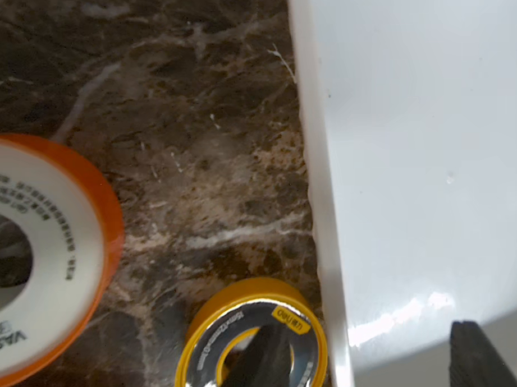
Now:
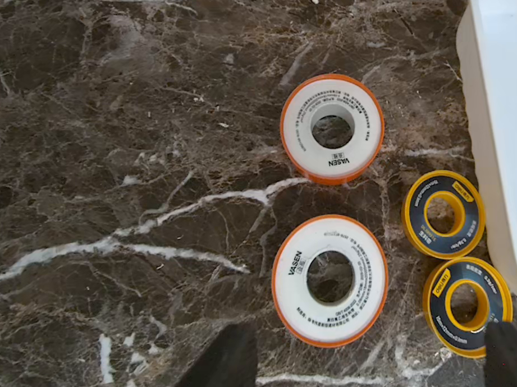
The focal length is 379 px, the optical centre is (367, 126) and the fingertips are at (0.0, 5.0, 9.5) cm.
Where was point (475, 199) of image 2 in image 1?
[312, 326]
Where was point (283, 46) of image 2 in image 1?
out of view
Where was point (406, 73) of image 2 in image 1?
[185, 76]
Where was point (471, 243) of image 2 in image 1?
out of view
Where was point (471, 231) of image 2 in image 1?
[304, 382]
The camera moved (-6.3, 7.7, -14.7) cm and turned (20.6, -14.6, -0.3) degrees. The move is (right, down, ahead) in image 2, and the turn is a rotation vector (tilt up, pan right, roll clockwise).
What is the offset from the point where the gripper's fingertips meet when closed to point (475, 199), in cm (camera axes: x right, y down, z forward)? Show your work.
Same point in image 1: (312, 326)
Lens distortion: small
Corrected for the turn = (312, 326) rotated by (-20.6, 14.6, 0.3) degrees = (406, 551)
Shift in y = 551 - 199 = 352 px
Pixels from centre = 551 - 126 = 425 px
Depth = (focal length * move down - pixels from centre * move ahead) / shift = (379 * 7.7 - 425 * (-14.7)) / 352 = (2918.3 - (-6247.5)) / 352 = 9165.8 / 352 = 26.0 cm
Right of the camera: about 7.5 cm
Down from the camera: about 4.7 cm
Offset = (right, down, depth) - fingertips = (7.5, 4.7, 26.0) - (0.0, 5.0, 9.5) = (7.5, -0.3, 16.5) cm
If I closed now, would that point be between the fingertips? no
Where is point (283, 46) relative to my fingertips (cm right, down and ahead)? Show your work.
Same point in image 1: out of view, so can't triangulate
Depth: about 29.9 cm
Right of the camera: about -6.6 cm
Down from the camera: about -5.9 cm
Offset = (right, down, depth) - fingertips = (-6.6, -5.9, 29.9) - (0.0, 5.0, 9.5) = (-6.6, -10.9, 20.4) cm
If I closed now, would that point be between the fingertips? no
